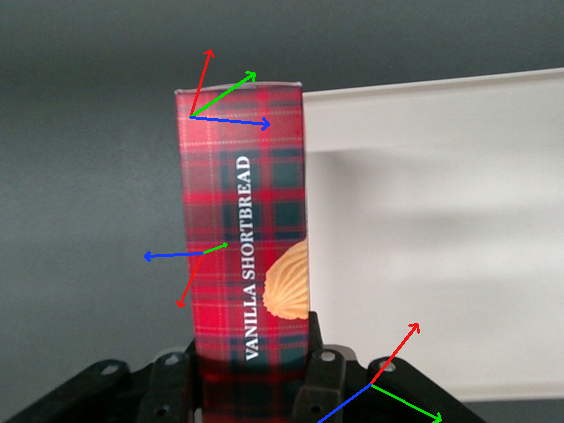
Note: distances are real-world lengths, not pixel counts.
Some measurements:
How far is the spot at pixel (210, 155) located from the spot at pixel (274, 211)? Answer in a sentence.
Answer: In the real scene, the spot at pixel (210, 155) and the spot at pixel (274, 211) are separated by 27 millimeters, point to point.
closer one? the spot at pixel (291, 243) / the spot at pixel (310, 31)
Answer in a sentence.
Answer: Weighing the spot at pixel (291, 243) against the spot at pixel (310, 31) for camera distance, the nearer is the spot at pixel (291, 243).
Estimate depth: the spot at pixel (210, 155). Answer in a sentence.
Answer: The depth of the spot at pixel (210, 155) is 108 millimeters.
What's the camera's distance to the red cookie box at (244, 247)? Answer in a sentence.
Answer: The camera is separated from the red cookie box at (244, 247) by 114 millimeters.
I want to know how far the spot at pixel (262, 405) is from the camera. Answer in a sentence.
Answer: The range from the camera to the spot at pixel (262, 405) is 121 millimeters.
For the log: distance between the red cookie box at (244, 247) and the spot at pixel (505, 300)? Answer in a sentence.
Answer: The red cookie box at (244, 247) and the spot at pixel (505, 300) sit about 270 millimeters from each other.
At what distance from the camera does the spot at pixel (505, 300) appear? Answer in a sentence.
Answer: In this image, the depth of the spot at pixel (505, 300) is roughly 286 millimeters.
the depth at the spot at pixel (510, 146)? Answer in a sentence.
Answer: The picture puts the spot at pixel (510, 146) at a depth of 275 millimeters.
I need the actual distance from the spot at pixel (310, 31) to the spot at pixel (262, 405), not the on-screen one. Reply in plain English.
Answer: Straight-line distance, the spot at pixel (310, 31) to the spot at pixel (262, 405): 270 millimeters.
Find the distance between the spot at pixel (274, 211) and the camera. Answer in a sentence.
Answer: The estimated depth of the spot at pixel (274, 211) from the camera is 111 millimeters.
